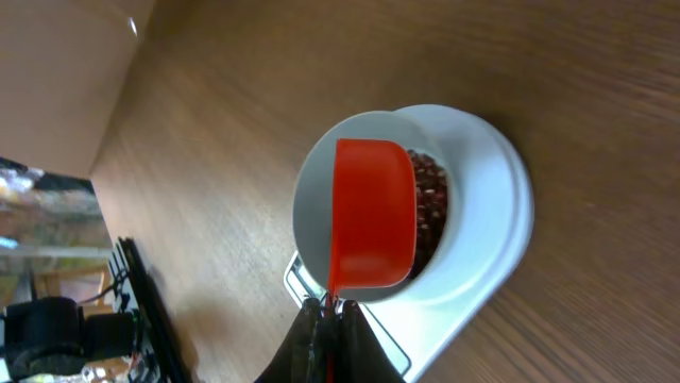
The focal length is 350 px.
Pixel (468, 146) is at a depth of 226 mm.
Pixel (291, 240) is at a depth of 371 mm.
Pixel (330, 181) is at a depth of 264 mm.
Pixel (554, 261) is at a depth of 219 mm.
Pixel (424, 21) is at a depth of 313 mm.
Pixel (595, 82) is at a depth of 222 mm.
